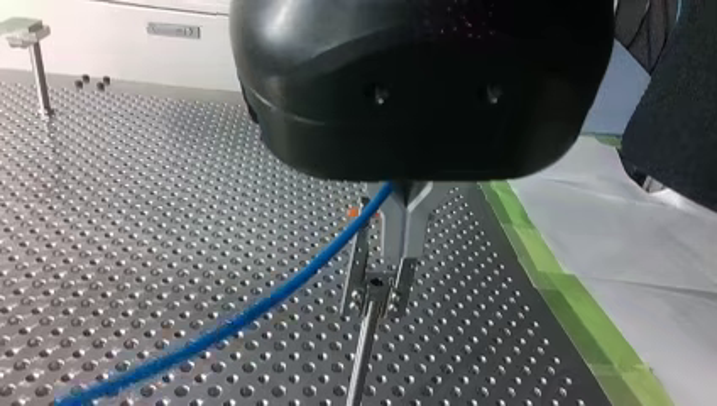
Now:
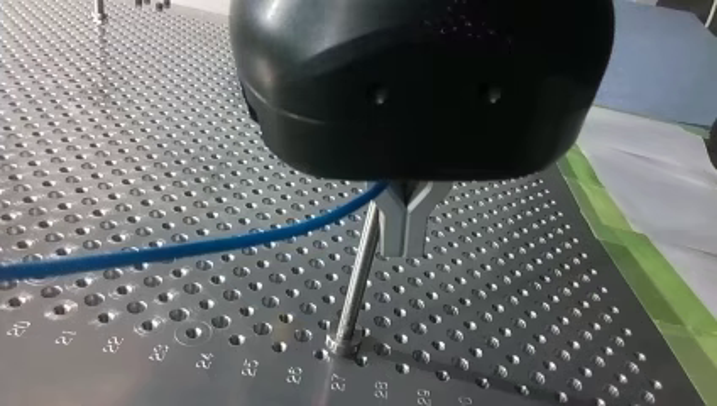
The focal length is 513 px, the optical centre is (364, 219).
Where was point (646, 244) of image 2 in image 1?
[576, 284]
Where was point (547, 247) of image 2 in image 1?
[495, 306]
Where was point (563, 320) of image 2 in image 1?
[517, 381]
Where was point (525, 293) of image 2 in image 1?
[483, 359]
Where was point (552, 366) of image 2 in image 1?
out of view
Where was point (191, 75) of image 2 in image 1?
[152, 170]
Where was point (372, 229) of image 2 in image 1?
[361, 366]
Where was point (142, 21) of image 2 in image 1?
[89, 109]
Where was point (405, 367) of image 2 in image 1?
out of view
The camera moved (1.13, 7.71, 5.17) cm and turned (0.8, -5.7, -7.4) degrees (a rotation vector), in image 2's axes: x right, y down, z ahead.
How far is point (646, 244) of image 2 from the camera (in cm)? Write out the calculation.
In image 1: (576, 284)
Lens distortion: small
Corrected for the turn = (576, 284) rotated by (-0.8, 5.7, 7.4) degrees = (628, 326)
Disparity in y = 326 - 244 = 82 px
Pixels from centre = 326 - 219 = 107 px
Depth = (focal length × move down - pixels from centre × move ahead) / disparity = (513 × 7.71 - 107 × 5.17) / 82 = (3955.23 - 553.19) / 82 = 3402.04 / 82 = 41.5 cm
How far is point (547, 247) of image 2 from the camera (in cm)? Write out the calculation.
In image 1: (495, 306)
Lens distortion: small
Corrected for the turn = (495, 306) rotated by (-0.8, 5.7, 7.4) degrees = (538, 336)
Disparity in y = 336 - 247 = 89 px
Pixels from centre = 336 - 219 = 117 px
Depth = (focal length × move down - pixels from centre × move ahead) / disparity = (513 × 7.71 - 117 × 5.17) / 89 = (3955.23 - 604.89) / 89 = 3350.34 / 89 = 37.6 cm
